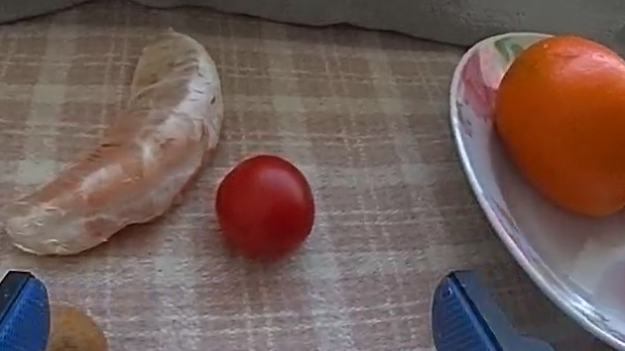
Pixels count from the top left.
To reach the peeled pomelo segment, does the larger tomato located at (264, 205) need to go left or right, judging by the image? Answer: left
In the robot's view, is the larger tomato located at (264, 205) wider than 1.8 cm? Answer: yes
